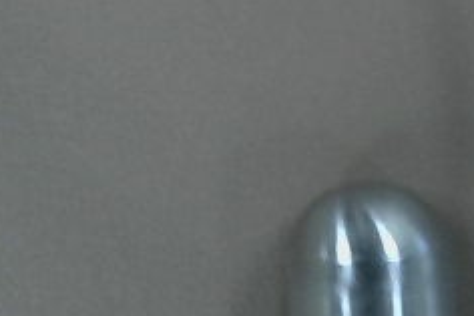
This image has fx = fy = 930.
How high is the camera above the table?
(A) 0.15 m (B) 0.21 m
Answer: (A) 0.15 m
